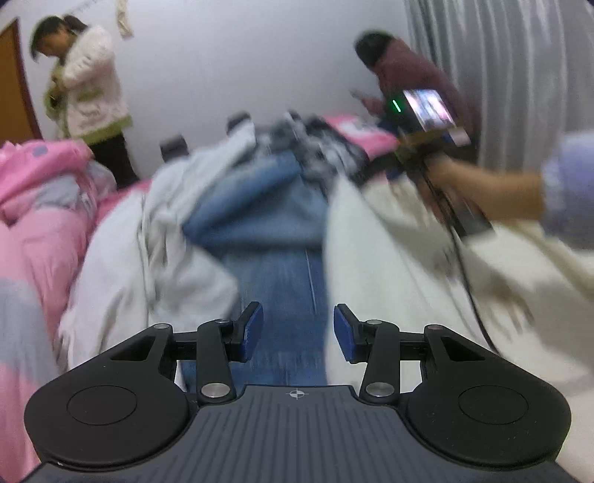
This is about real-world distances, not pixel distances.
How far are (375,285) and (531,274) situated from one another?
0.752ft

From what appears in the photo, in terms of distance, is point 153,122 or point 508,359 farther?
point 153,122

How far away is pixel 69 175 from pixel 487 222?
3.243 ft

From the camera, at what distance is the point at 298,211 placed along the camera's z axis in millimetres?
327

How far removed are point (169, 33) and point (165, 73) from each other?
271mm

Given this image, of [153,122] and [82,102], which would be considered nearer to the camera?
[82,102]

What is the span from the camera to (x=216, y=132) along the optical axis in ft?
5.24

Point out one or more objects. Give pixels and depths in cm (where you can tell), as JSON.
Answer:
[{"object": "cream fleece", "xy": [390, 260], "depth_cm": 29.1}, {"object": "pink quilt", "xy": [41, 208]}, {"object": "pale grey garment", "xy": [156, 238], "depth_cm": 29.1}, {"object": "wall", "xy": [148, 87], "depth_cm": 130.7}]

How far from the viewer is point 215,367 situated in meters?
0.07

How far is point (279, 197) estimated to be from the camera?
0.33 m

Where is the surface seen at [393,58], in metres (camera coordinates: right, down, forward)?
(0.431, -0.881, 1.029)

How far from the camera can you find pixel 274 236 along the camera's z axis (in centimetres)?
31.7

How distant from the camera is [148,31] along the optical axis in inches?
43.85

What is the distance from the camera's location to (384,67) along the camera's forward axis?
1094 mm

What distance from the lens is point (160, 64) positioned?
4.135 ft

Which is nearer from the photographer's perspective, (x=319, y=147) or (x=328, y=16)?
(x=319, y=147)

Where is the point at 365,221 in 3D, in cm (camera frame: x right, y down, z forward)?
(7.2, -3.0, 30.7)

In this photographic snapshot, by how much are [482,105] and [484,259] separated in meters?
1.37
